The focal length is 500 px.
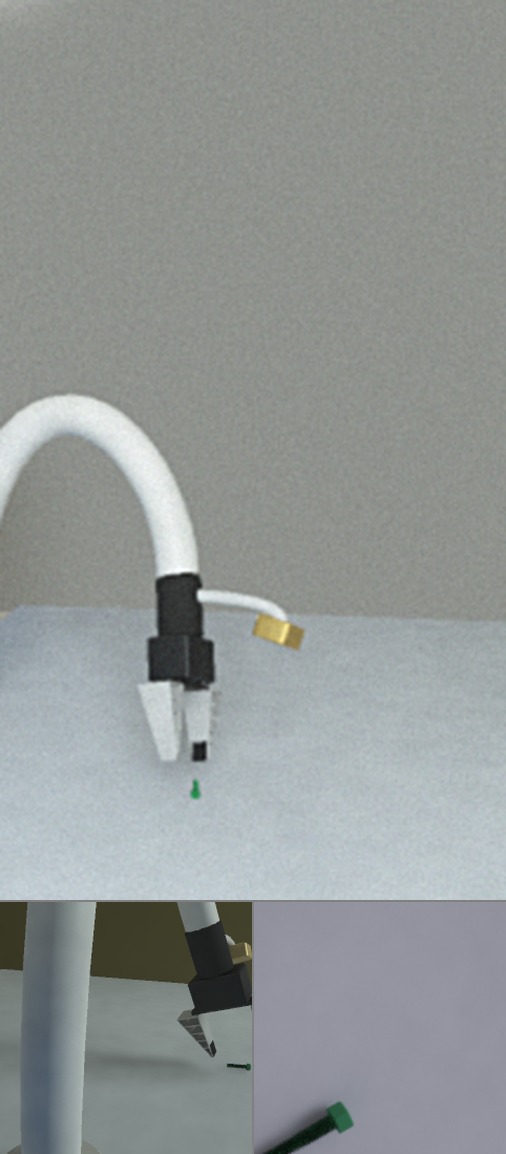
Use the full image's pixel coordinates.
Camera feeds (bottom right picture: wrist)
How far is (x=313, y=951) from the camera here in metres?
0.156

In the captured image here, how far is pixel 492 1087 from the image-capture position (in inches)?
7.74

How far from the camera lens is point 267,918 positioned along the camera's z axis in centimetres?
14.8

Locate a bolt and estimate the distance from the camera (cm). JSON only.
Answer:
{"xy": [306, 1136], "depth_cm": 15.9}

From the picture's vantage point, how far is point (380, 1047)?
0.172 m

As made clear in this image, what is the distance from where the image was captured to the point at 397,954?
0.554 ft

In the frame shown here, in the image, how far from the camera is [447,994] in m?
0.180
